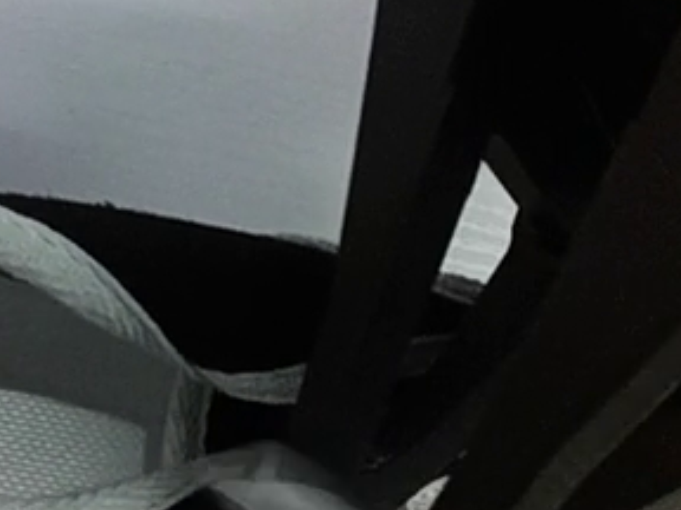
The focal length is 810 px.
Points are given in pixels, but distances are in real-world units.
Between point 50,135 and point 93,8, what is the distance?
4.1 cm

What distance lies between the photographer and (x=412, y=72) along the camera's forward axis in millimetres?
98

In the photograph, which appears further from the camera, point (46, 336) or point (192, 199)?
point (192, 199)

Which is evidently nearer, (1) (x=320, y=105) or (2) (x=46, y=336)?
(2) (x=46, y=336)

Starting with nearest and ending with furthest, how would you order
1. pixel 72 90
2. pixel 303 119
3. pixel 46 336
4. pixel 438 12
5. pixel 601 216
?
pixel 601 216
pixel 438 12
pixel 46 336
pixel 72 90
pixel 303 119

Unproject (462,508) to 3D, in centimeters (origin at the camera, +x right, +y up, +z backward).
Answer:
(1.3, -2.7, -8.2)

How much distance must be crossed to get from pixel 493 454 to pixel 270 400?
40 millimetres

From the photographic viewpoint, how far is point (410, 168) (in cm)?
9.6

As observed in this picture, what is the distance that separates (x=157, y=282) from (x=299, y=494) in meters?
0.035

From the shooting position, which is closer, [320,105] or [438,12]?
[438,12]

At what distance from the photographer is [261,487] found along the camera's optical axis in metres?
0.105

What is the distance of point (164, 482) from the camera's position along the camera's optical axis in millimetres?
103

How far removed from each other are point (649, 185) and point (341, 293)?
0.042m

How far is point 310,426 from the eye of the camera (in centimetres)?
10.1

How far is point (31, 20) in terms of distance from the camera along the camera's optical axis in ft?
0.610

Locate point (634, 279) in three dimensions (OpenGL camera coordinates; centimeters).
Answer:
(2.7, -0.2, -7.1)

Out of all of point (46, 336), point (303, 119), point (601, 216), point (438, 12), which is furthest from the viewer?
point (303, 119)

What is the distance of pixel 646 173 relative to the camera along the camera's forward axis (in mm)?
72

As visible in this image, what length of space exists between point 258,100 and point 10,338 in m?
0.104

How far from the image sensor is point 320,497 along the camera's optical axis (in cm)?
10.5

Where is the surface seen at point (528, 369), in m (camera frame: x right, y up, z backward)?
(0.019, -0.011, -0.078)

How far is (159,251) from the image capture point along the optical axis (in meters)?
0.110

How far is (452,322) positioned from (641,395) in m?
0.061
